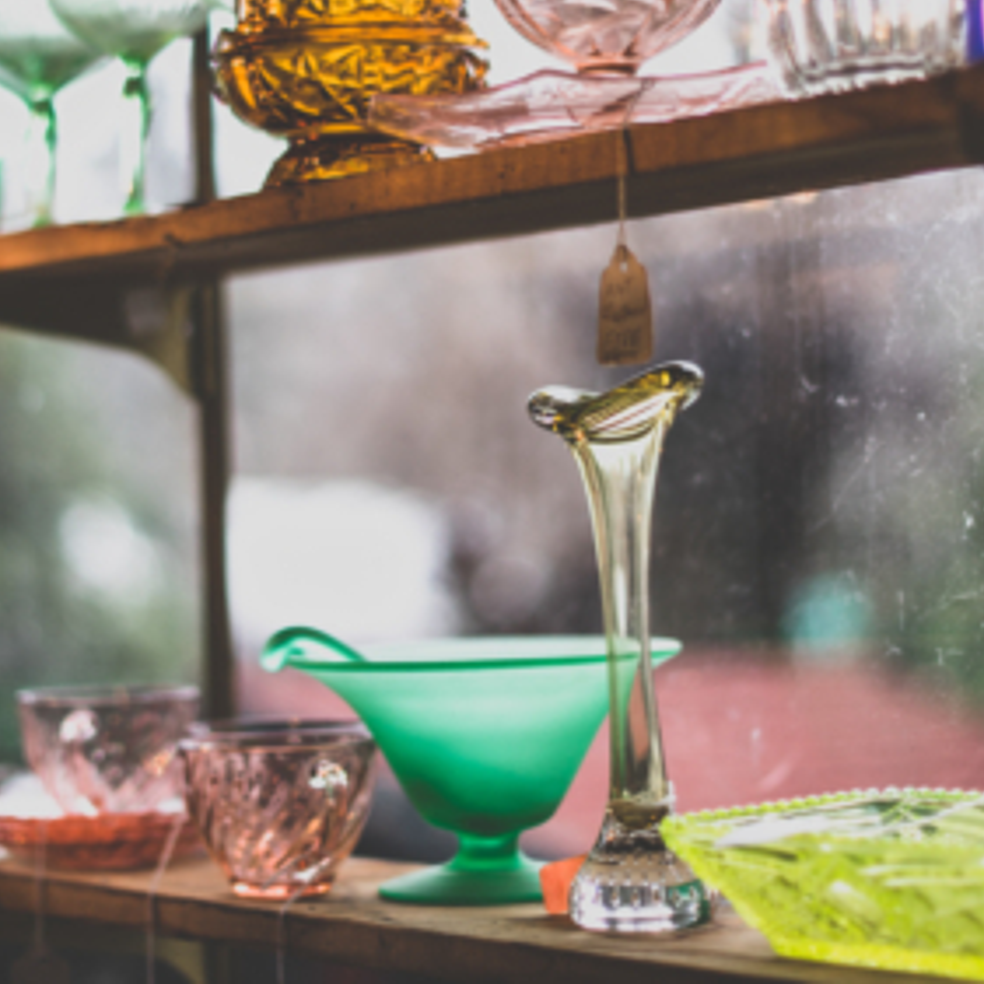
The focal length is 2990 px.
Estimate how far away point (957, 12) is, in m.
1.287
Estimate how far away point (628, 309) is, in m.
1.339
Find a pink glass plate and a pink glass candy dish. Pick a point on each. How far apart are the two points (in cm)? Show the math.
Pink glass plate: pixel (565, 106), depth: about 137.9 cm
Pink glass candy dish: pixel (583, 12), depth: about 138.5 cm
Gap across the image: about 4.5 cm
Depth gap = 138.5 - 137.9 = 0.6 cm
Total distance = sqrt(gap across the image^2 + depth gap^2) = sqrt(4.5^2 + 0.6^2) = 4.5 cm
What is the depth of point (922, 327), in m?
1.515
